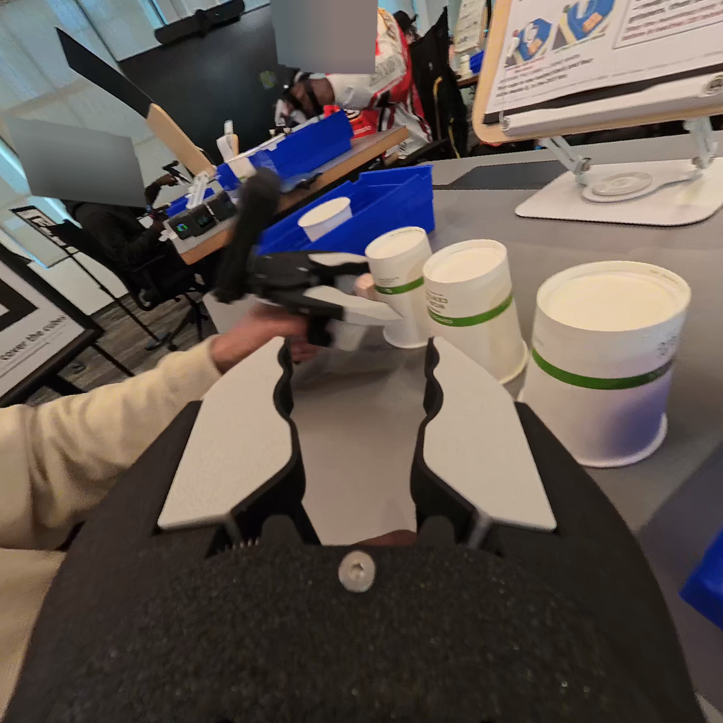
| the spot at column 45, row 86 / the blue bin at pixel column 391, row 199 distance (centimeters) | 530.1 |
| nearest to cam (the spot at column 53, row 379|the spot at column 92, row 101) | spot at column 53, row 379 |
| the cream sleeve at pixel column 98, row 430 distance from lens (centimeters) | 32.9 |
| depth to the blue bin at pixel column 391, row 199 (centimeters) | 47.2 |
